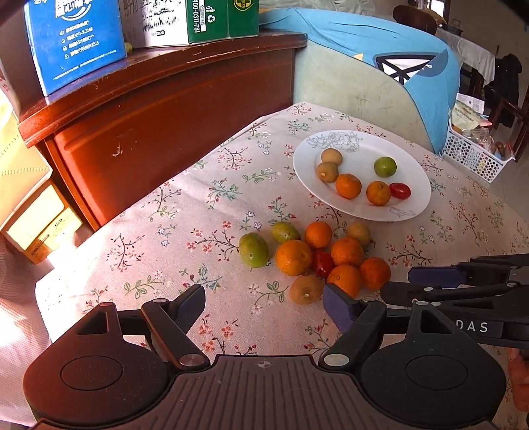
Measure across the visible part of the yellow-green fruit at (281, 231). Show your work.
Actual size ≈ 2.4 cm
Edges: (272, 234), (295, 229)
Size in the image = sqrt((295 - 272)^2 + (234 - 229)^2) = 24 px
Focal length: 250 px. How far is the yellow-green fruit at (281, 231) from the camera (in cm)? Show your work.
Distance = focal length * actual size / size in the image = 250 * 2.4 / 24 = 25.0 cm
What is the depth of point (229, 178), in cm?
32.2
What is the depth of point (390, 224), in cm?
26.9
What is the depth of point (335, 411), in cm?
4.2
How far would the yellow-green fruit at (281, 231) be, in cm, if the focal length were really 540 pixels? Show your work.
Distance = focal length * actual size / size in the image = 540 * 2.4 / 24 = 54.0 cm
